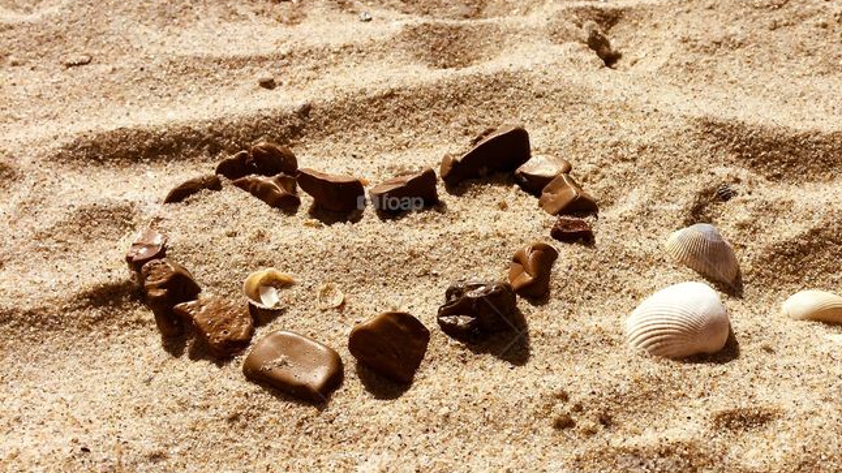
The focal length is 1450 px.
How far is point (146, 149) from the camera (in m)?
0.449
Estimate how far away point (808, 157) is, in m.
0.446
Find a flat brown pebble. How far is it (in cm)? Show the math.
Location: (295, 366)
Edges: (248, 355), (342, 378)
Size in pixels = √((342 − 248)² + (378 − 355)²) = 97 px
Actual size ≈ 2.5 cm
Depth = focal length × actual size ÷ size in pixels = 1450 × 2.5 ÷ 97 = 37.4 cm
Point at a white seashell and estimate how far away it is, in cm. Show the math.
Location: (679, 322)
Edges: (626, 331), (727, 315)
Size in pixels = √((727 − 626)² + (331 − 315)²) = 102 px
Actual size ≈ 2.8 cm
Depth = focal length × actual size ÷ size in pixels = 1450 × 2.8 ÷ 102 = 39.8 cm
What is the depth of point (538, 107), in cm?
47.0
